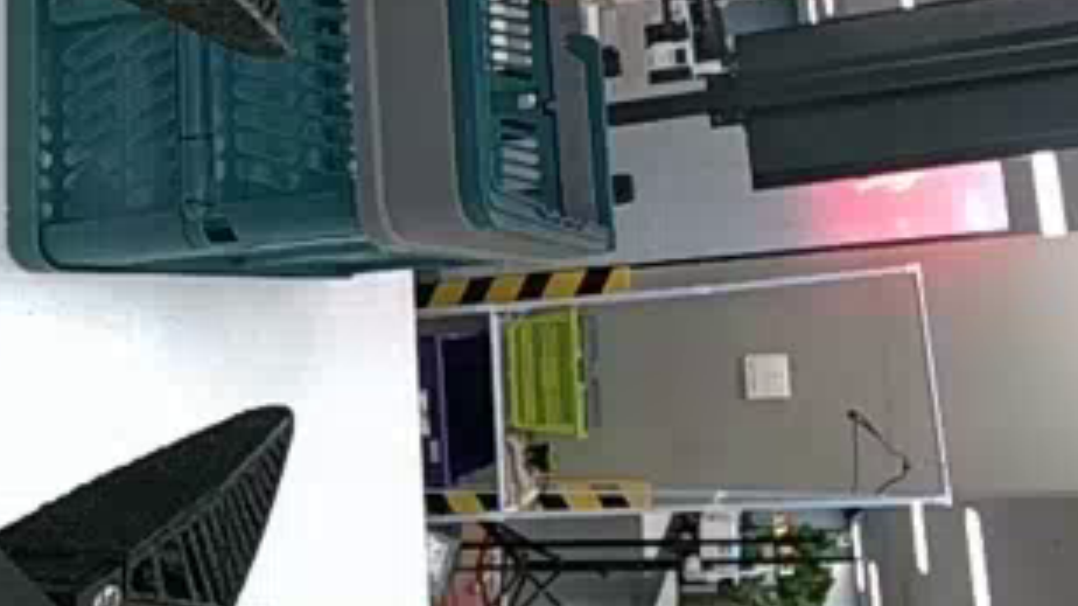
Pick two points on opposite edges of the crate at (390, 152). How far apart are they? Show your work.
Actual size ≈ 39.2 cm
Edges: (15, 43), (596, 43)
Size in pixels = 596 - 15 = 581 px
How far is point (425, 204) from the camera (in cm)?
31.1
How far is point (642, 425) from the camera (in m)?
2.278
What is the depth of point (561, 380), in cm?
201.1
